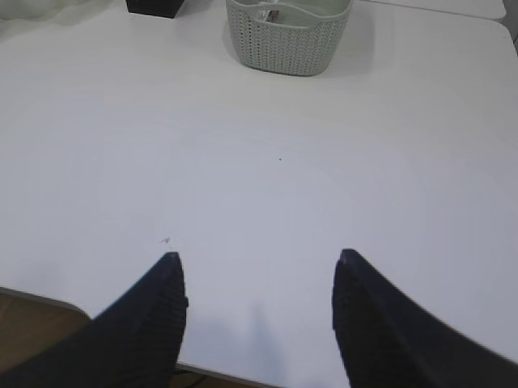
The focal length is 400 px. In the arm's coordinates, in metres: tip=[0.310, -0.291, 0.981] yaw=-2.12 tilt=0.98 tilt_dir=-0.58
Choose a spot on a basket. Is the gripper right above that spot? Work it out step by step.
Basket: pixel (286, 36)
Going straight down, the gripper lands at: (240, 360)
Offset right in the picture ≈ 0.053 m
Offset up in the picture ≈ 0.344 m
Picture right, in the arm's axes = (cos(yaw), sin(yaw)) = (cos(-2.12), sin(-2.12)) = (-0.522, -0.853)
Picture up, in the arm's axes = (-sin(yaw), cos(yaw)) = (0.853, -0.522)
Move = offset right · picture right + offset up · picture up = 0.053 · (-0.522, -0.853) + 0.344 · (0.853, -0.522) = (0.266, -0.225) m
Goal = tip + move = (0.310, -0.291) + (0.266, -0.225) = (0.576, -0.516) m
Length of the move = √(0.266² + (-0.225)²) = 0.348 m
Lined up (within 0.02 m)? 0.348 ≥ 0.02, so no
